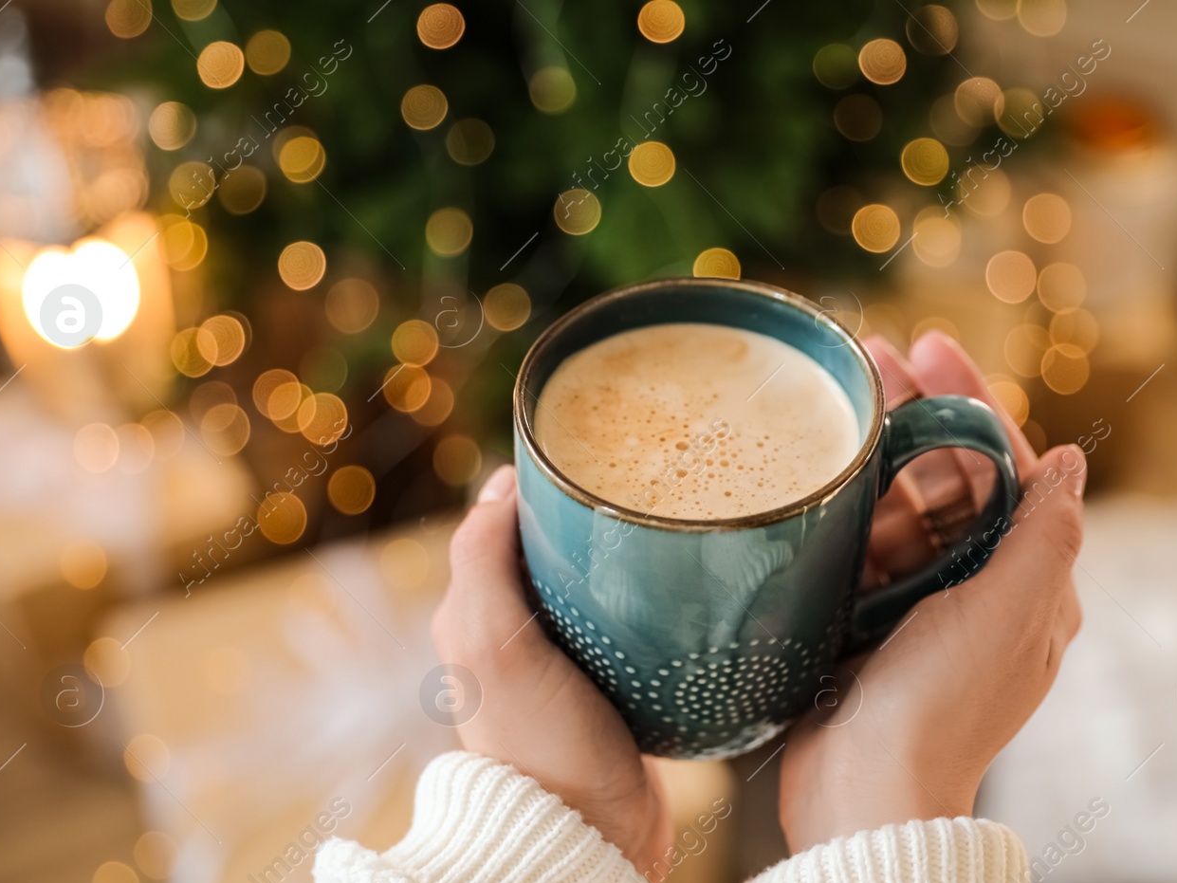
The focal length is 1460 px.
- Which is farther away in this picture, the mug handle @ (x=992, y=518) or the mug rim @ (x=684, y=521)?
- the mug handle
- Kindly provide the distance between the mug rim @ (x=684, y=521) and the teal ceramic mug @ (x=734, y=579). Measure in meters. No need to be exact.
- approx. 0.02 m
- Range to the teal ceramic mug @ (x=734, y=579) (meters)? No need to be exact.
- approx. 0.34 m
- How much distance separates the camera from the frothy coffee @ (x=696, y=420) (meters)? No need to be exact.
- approx. 0.37 m
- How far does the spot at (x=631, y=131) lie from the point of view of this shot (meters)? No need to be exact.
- approx. 0.55 m
